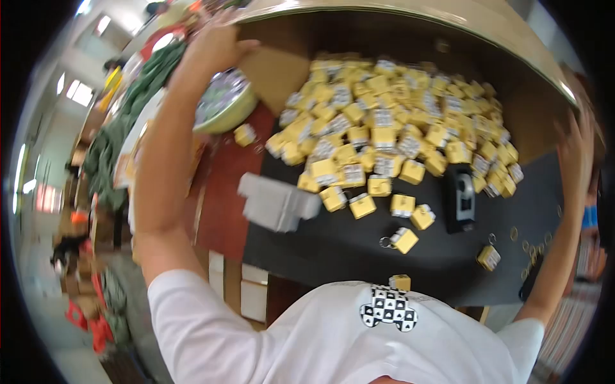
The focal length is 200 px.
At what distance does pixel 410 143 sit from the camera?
35.9 cm

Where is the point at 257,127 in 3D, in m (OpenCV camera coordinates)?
(-0.166, -0.238, 0.575)

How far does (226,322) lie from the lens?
6.95 inches

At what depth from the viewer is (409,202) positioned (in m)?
0.38

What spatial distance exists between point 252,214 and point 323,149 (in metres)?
0.22

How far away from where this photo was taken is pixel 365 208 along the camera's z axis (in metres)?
0.40

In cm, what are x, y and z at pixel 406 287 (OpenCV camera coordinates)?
(19.4, 16.9, 34.3)

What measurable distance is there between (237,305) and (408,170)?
0.95 meters

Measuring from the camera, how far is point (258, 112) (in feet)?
1.94

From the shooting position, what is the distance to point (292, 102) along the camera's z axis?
499 millimetres

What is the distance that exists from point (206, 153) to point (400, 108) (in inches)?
24.31

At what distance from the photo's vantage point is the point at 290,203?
43.2 centimetres

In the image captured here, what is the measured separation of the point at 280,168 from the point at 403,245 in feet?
1.59

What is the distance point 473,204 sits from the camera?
0.33 meters

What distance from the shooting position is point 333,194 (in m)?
0.42

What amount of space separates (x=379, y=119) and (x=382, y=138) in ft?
0.14

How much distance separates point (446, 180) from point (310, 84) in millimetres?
437

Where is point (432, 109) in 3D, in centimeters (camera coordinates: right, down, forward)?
(29.9, -23.3, 38.0)
